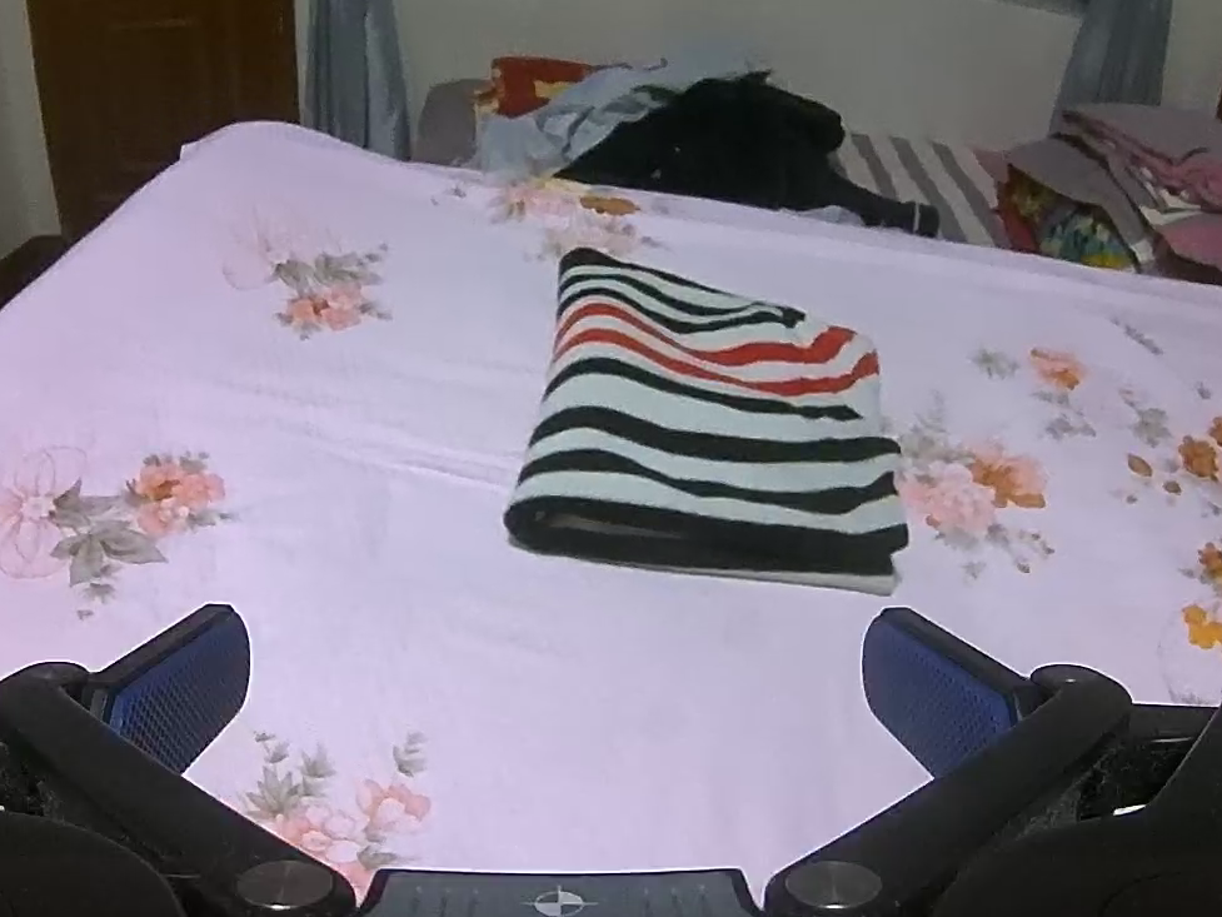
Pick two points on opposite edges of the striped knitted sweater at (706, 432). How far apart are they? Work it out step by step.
True size ≈ 22.6 cm
Edges: (544, 396), (896, 474)
Size in the image = sqrt((896 - 544)^2 + (474 - 396)^2) = 361 px
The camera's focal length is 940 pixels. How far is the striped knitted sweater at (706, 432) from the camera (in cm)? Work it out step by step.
Depth = focal length * true size / size in the image = 940 * 22.6 / 361 = 58.8 cm
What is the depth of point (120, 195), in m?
2.401
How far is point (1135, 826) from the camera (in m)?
0.060
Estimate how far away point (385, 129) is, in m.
2.120
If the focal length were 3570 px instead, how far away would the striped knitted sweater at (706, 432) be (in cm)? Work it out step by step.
Depth = focal length * true size / size in the image = 3570 * 22.6 / 361 = 223.5 cm
